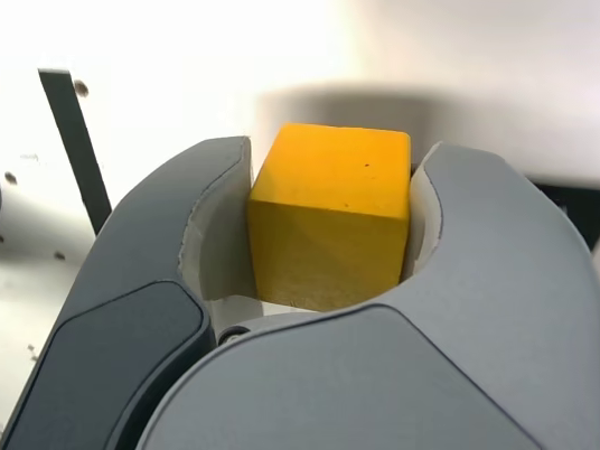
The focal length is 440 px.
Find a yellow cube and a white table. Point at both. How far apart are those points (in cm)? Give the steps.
Yellow cube: at (334, 215), depth ≈ 10.1 cm
White table: at (176, 13), depth ≈ 19.8 cm
Offset across the image ≈ 10.0 cm
Depth offset = 19.8 − 10.1 = 9.7 cm
Distance = √(offset across the image² + depth offset²) = √(10.0² + 9.7²) = 13.9 cm
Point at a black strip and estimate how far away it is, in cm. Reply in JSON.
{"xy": [75, 142], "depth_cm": 25.8}
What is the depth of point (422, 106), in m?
0.194
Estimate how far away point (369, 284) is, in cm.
10.9
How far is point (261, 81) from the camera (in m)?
0.206
